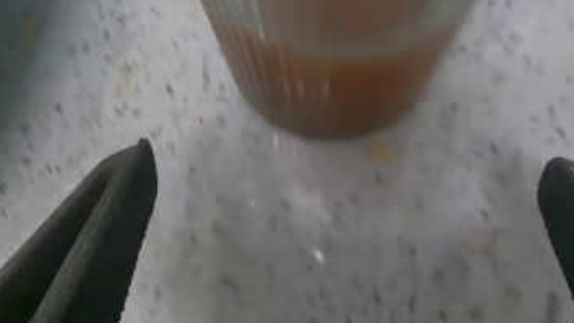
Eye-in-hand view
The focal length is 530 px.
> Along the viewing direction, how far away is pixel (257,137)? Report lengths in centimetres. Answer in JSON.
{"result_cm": 17.5}
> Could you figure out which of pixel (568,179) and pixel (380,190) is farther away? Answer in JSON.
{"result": "pixel (380,190)"}
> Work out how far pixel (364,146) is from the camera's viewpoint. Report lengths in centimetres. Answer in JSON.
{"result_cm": 17.2}
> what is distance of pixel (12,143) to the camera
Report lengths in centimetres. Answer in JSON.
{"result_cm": 17.8}
